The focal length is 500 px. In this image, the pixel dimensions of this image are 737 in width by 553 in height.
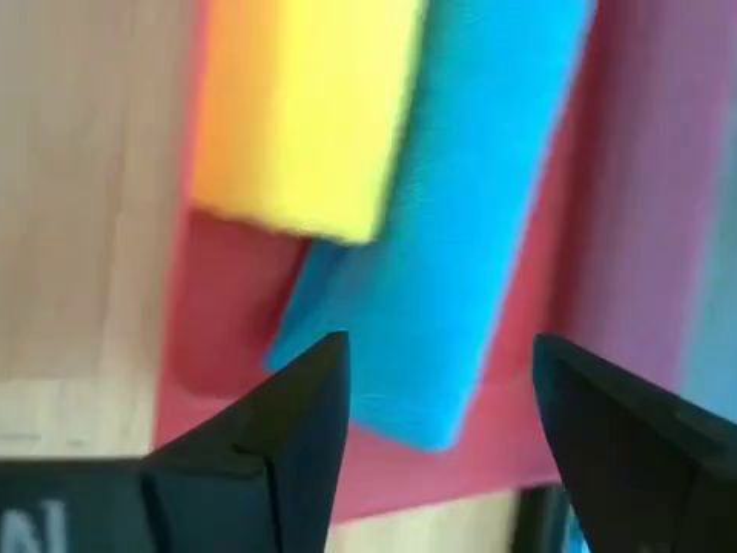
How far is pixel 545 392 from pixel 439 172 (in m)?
0.085

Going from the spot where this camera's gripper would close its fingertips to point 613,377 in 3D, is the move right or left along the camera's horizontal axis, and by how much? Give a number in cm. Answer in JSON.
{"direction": "right", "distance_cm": 2.6}

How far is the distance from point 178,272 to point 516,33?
0.447 feet

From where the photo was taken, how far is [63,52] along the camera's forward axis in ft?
0.463

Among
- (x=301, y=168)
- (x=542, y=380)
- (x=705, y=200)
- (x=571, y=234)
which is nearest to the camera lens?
(x=542, y=380)

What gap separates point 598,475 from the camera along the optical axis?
78mm

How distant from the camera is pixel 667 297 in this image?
0.206m

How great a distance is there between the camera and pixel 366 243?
6.32 inches

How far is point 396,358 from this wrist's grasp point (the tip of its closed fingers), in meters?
0.054

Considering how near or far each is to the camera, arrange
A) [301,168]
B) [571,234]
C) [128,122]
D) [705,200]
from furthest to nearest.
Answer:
1. [571,234]
2. [705,200]
3. [128,122]
4. [301,168]

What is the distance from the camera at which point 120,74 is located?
14.9cm

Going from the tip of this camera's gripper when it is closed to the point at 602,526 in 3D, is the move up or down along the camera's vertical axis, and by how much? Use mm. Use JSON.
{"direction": "down", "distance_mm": 22}

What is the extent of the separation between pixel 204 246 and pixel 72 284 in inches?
1.57

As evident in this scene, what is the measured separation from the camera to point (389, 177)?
156 millimetres

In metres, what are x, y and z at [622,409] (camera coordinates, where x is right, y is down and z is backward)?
(0.036, 0.019, -0.070)

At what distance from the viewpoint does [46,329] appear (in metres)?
0.150

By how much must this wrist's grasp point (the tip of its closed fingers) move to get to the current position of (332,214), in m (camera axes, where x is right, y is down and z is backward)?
(-0.024, -0.034, -0.026)

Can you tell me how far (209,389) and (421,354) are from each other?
0.248 feet

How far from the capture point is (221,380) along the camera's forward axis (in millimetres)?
177

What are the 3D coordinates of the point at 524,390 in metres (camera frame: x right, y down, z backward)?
(0.078, 0.057, -0.247)

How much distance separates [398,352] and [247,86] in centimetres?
9.0

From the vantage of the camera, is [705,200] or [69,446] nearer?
[69,446]

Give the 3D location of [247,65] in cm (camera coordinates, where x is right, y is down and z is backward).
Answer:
(-2.9, -5.1, -12.1)

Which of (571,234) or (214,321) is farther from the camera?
(571,234)

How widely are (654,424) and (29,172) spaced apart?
16.2cm

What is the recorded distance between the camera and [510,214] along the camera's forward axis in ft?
0.548

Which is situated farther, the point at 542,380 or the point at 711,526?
the point at 542,380
